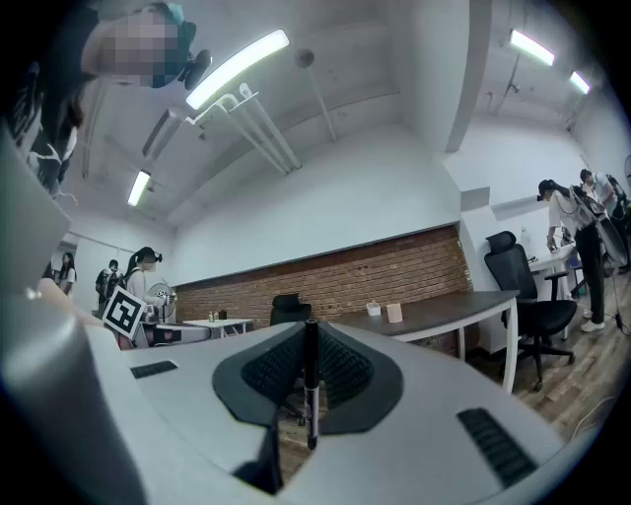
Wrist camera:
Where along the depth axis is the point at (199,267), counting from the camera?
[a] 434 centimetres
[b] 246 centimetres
b
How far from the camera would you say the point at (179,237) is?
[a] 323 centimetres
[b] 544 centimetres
a
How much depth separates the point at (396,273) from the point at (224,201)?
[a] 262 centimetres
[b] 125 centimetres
b
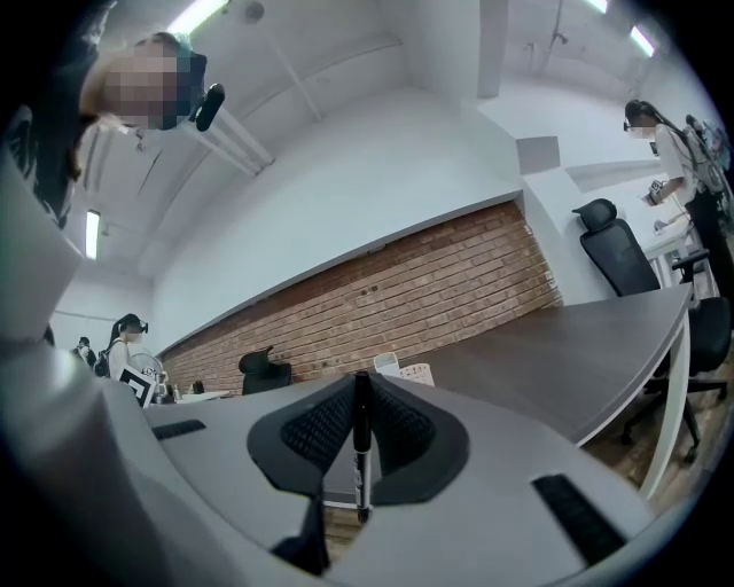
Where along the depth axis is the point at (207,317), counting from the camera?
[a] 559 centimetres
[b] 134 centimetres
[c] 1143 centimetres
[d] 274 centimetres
b
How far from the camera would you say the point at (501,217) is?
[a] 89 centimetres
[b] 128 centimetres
a
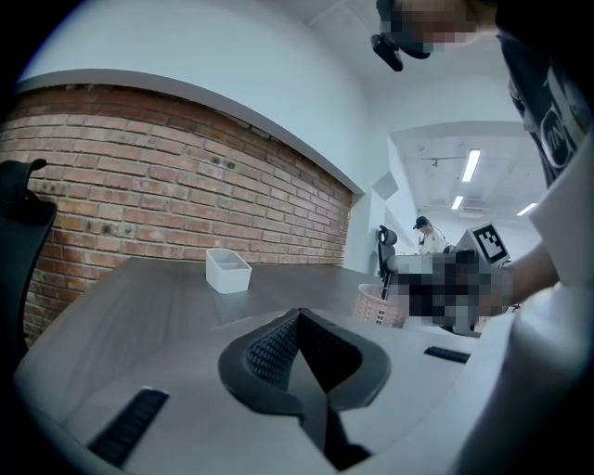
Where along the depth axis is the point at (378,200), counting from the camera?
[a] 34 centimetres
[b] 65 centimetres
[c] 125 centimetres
c
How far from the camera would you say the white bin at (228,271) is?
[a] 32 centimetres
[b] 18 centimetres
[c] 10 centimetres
a
